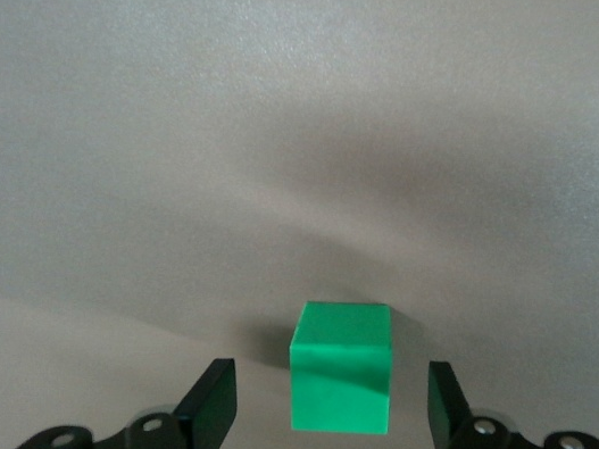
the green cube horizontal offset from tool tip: Right: 5 mm.
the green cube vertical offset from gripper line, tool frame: Up: 22 mm.
